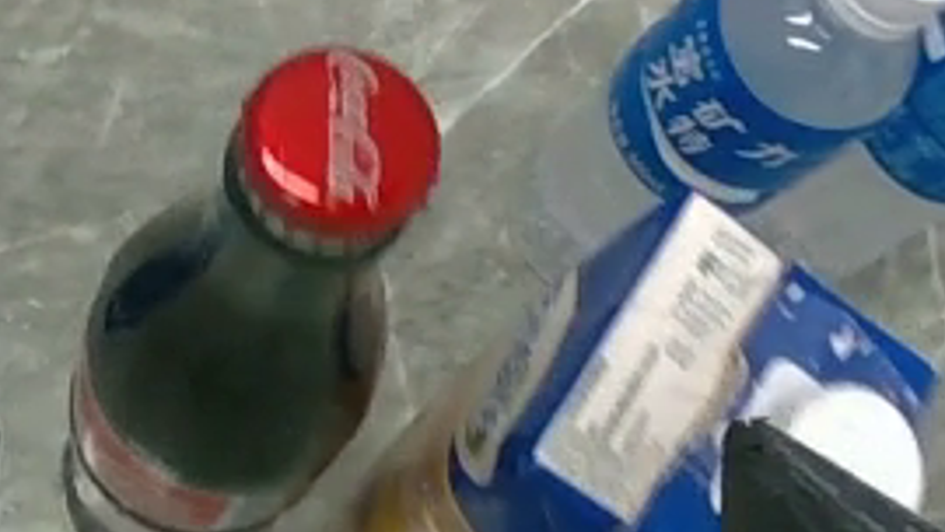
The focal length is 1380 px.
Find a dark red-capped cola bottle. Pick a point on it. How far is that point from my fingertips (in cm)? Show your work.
Where the fingertips would meet: pixel (353, 445), depth ≈ 14.9 cm
Dark red-capped cola bottle: pixel (239, 323), depth ≈ 22.2 cm
Forward = object depth - fingertip depth = 22.2 - 14.9 = 7.3 cm
Right of the fingertips ≈ -2.1 cm
Down from the fingertips ≈ -1.1 cm
Total distance = √(forward² + right² + down²) = √(7.3² + (-2.1)² + (-1.1)²) = 7.7 cm
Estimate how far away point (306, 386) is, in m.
0.242
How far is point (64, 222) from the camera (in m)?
0.461
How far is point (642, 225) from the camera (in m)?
0.266
